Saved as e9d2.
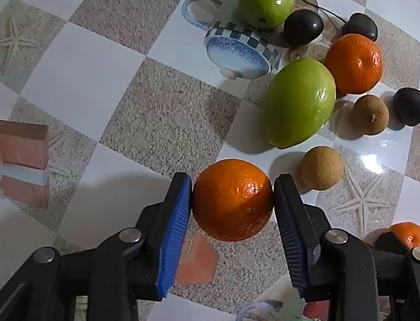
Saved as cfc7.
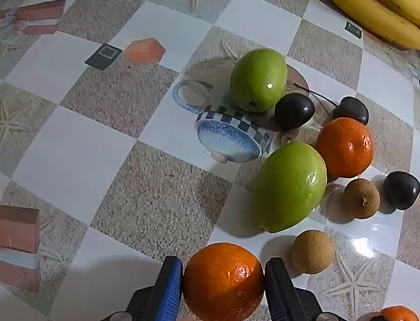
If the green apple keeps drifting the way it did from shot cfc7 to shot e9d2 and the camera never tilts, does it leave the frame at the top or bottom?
top

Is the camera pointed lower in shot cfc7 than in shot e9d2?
no

